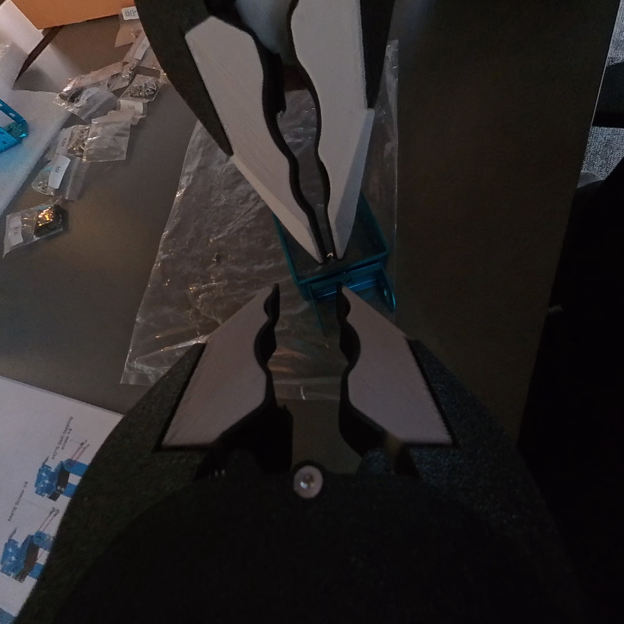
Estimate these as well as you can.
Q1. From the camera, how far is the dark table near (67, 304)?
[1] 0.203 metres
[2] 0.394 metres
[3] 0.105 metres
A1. 1

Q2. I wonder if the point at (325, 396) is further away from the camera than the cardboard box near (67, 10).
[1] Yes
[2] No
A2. 2

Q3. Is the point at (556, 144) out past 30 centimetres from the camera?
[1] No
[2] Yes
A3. 1

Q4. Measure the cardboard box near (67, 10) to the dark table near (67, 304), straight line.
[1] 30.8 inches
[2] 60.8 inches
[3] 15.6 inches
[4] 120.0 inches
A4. 3

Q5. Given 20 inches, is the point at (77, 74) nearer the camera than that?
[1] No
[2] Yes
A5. 2

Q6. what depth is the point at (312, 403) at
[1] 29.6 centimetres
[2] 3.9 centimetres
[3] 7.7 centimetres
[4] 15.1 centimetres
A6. 4

